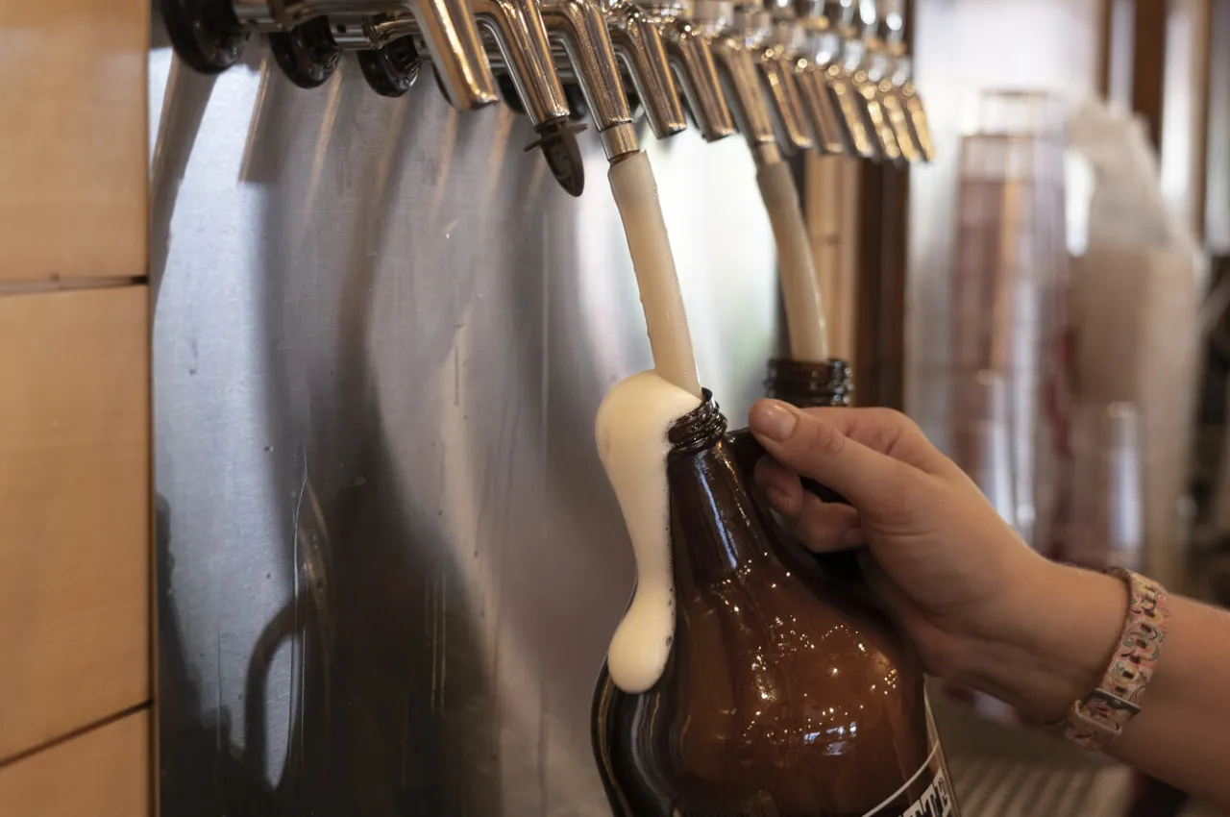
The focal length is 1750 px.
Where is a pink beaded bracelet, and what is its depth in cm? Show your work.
Location: (1123, 667)
Edges: (1090, 748), (1156, 582)
Size in pixels = √((1156 − 1090)² + (748 − 582)²) = 179 px
Physical size ≈ 7.3 cm
Distance from the camera = focal length × physical size ÷ size in pixels = 1750 × 7.3 ÷ 179 = 71.4 cm
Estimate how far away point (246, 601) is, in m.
0.601
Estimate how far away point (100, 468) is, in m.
0.553
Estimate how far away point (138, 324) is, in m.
0.563
